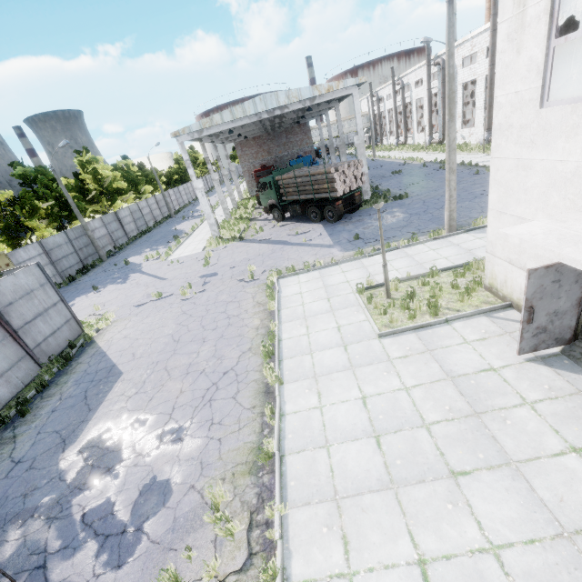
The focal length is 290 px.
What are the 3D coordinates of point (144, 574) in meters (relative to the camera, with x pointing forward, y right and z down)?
(4.71, -2.38, 4.58)

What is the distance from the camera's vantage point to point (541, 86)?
18.9ft

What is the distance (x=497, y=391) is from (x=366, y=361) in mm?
2881

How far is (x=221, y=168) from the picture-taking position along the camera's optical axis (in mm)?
34188

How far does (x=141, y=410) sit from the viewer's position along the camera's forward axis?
826 cm

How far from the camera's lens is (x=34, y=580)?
5086 millimetres

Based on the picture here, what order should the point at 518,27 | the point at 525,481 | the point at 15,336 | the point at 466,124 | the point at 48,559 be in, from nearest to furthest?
the point at 525,481 → the point at 48,559 → the point at 518,27 → the point at 15,336 → the point at 466,124

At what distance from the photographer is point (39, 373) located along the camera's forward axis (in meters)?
11.2

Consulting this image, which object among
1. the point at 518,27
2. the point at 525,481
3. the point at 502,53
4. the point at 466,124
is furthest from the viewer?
the point at 466,124

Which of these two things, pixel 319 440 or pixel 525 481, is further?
pixel 319 440

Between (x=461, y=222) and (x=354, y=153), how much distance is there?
204 ft

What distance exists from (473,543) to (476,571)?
31cm

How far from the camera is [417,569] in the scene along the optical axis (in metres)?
4.02

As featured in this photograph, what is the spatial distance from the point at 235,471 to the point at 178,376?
4163 millimetres

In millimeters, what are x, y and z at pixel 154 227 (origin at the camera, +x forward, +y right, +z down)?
(40344, -18974, -8762)

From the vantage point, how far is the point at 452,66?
11.1 m

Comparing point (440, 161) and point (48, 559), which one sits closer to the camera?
point (48, 559)

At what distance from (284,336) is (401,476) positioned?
212 inches

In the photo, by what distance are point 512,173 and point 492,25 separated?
34296 millimetres

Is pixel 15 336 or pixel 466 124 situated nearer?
pixel 15 336

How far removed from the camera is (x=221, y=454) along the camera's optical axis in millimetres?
6379

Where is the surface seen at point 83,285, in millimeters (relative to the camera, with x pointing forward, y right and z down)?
(22391, -15988, -455)

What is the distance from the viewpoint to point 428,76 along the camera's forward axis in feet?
135
